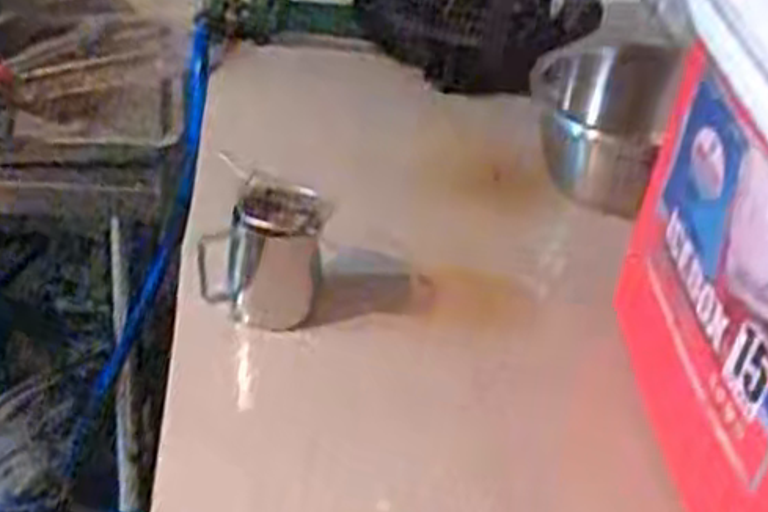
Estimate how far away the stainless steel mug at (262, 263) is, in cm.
85.6
